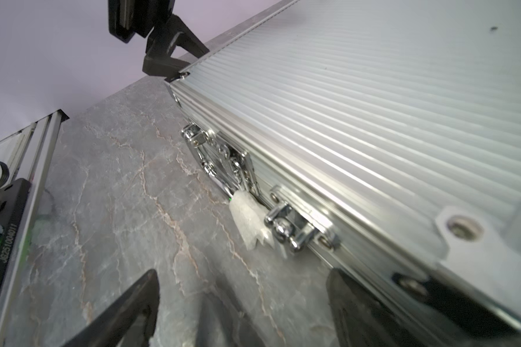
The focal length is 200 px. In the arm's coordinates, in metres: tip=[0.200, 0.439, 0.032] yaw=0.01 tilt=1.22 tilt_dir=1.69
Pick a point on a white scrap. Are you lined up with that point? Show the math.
White scrap: at (248, 221)
Going straight down, the gripper lands at: (252, 293)
Error right in the image: about 0.005 m, ignoring height (the point only appears left of the landing spot because of the viewpoint)
Error up in the image: about 0.028 m
Image right, in the arm's axes = (cos(yaw), sin(yaw)) = (cos(0.01), sin(0.01)) = (1.000, 0.010)
Image up, in the arm's axes = (-sin(yaw), cos(yaw)) = (-0.010, 1.000)
Move = error right * image right + error up * image up = 0.005 * (1.000, 0.010) + 0.028 * (-0.010, 1.000) = (0.005, 0.028) m
New position = tip + move = (0.200, 0.439) + (0.005, 0.028) = (0.205, 0.467) m
Length of the move = sqrt(0.005^2 + 0.028^2) = 0.028 m
Lined up (within 0.02 m)? 0.028 >= 0.02, so no
